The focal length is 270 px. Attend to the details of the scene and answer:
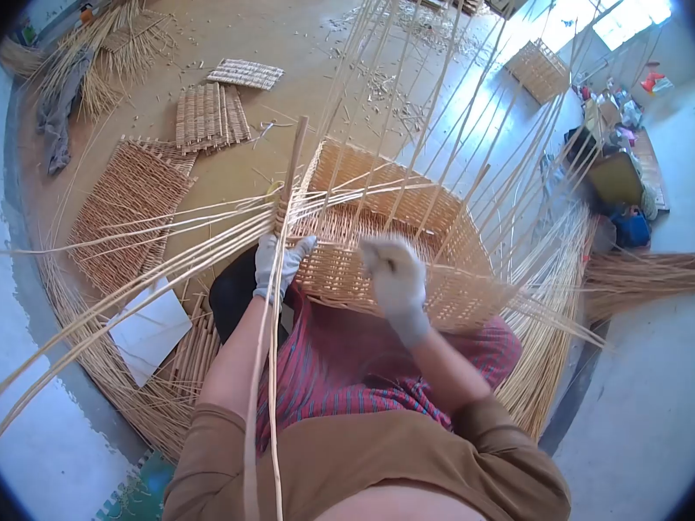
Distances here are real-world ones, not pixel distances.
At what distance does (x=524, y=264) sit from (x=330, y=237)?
1020 millimetres

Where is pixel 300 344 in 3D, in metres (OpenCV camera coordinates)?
(-0.096, 0.173, 0.525)

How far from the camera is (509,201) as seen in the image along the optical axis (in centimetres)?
122.3

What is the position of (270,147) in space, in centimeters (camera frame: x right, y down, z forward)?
(-31.0, -45.3, 97.3)

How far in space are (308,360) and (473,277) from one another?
16.02 inches

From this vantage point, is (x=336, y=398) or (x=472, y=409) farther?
(x=336, y=398)

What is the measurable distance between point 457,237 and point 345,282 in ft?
1.844

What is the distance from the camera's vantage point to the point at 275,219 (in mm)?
463

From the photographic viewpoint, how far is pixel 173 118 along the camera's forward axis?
2.874 ft

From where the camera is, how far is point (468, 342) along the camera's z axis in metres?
0.609

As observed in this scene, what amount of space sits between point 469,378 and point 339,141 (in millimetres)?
762

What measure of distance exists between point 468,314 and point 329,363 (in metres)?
0.375

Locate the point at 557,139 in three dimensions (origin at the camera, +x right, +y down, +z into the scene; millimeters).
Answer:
(1829, -1054, 1604)

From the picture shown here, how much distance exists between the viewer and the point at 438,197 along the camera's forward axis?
0.945 m

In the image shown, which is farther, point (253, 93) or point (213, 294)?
point (253, 93)

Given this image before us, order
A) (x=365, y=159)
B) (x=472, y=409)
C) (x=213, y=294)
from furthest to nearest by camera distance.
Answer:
1. (x=365, y=159)
2. (x=213, y=294)
3. (x=472, y=409)

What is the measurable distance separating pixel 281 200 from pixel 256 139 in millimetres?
690

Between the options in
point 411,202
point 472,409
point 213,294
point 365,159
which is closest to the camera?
point 472,409

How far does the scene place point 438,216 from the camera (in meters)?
1.004

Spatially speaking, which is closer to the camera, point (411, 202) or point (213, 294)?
point (213, 294)

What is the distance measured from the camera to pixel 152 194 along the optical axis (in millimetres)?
788

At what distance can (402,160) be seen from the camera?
1025 mm

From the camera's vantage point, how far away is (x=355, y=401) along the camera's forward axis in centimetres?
45.4
